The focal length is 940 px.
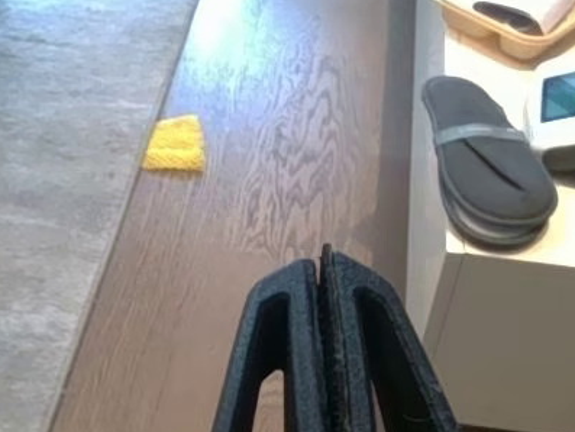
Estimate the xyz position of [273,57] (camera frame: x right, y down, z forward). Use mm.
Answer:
(-34, -324, 1964)

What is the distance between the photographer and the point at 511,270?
1009 mm

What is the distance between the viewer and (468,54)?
4.095 feet

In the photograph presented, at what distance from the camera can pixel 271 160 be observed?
171.8 centimetres

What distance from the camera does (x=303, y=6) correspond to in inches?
83.30

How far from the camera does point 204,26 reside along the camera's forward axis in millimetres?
2029

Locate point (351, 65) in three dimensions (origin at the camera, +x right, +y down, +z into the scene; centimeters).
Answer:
(12.6, -30.4, 195.7)

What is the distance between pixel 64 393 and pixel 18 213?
0.39 metres

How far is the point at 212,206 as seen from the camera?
1619 millimetres

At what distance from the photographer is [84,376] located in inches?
52.23

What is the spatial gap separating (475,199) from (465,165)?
5.1cm

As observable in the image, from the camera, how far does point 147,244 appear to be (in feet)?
5.05

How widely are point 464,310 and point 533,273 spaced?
92 mm

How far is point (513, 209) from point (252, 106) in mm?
918

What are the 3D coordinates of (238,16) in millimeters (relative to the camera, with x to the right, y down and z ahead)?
(-111, -427, 2067)

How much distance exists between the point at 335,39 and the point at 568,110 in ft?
3.21

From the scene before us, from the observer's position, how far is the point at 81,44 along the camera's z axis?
1942 millimetres
